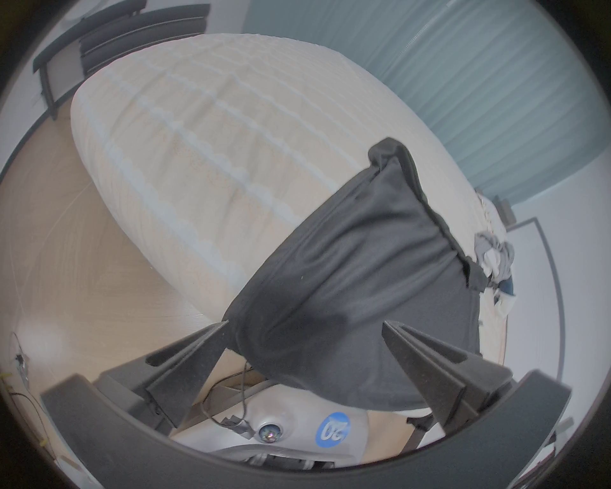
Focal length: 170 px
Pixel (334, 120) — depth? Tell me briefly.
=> 26.1 centimetres from the camera.
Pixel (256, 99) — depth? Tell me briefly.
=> 20.1 centimetres from the camera.
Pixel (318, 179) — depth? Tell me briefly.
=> 19.5 centimetres from the camera.
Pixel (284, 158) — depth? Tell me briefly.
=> 18.4 centimetres from the camera.
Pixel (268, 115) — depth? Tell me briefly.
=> 19.9 centimetres from the camera.
